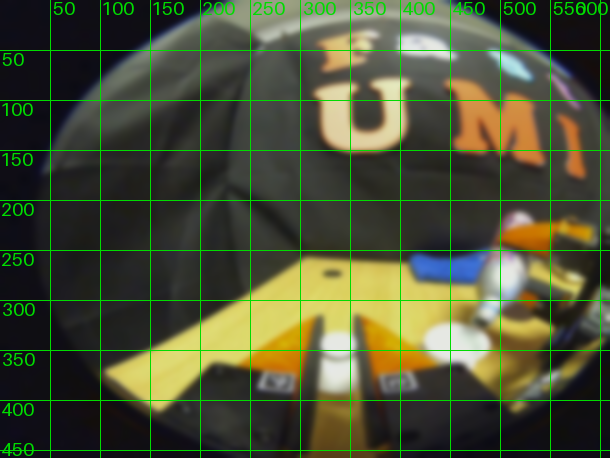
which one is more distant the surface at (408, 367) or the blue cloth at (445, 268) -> the blue cloth at (445, 268)
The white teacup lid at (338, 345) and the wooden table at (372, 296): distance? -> roughly 35.4 cm
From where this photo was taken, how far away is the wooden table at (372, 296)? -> roughly 41.4 cm
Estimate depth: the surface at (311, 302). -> roughly 40.1 cm
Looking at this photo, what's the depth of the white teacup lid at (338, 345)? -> roughly 10.0 cm
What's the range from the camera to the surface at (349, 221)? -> roughly 63.9 cm
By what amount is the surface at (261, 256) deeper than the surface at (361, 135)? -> roughly 17.4 cm
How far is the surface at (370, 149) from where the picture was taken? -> roughly 55.5 cm
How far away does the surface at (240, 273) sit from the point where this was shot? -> roughly 74.2 cm
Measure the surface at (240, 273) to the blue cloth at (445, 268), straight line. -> roughly 70.0 cm
